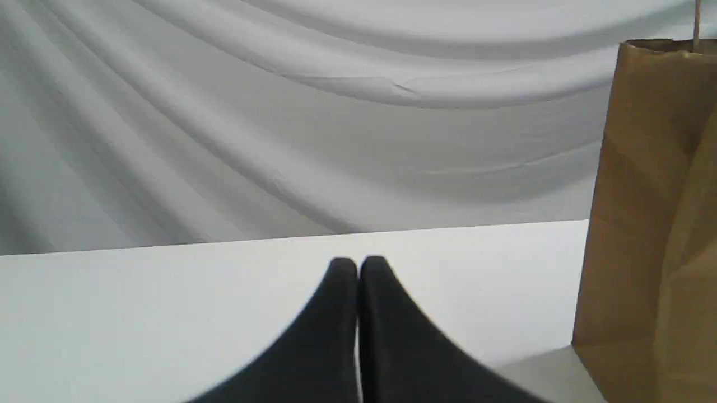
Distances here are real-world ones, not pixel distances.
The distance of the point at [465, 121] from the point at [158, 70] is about 70.9cm.
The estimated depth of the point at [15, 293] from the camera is 60.7cm.
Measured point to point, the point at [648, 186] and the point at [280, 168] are 94.2cm apart.
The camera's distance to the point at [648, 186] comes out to 36.5cm.
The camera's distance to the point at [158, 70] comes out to 111.5cm.
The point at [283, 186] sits 124.3cm from the camera.
